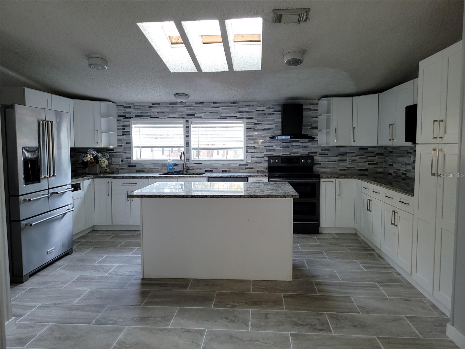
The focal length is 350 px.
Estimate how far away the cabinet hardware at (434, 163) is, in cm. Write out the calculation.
Opposite edges: (435, 148), (433, 176)
True size ≈ 23.3 cm
Apparent size = √((435 - 433)² + (176 - 148)²) = 28 px
Distance from the camera = focal length · true size / apparent size = 350 · 23.3 / 28 = 291.2 cm
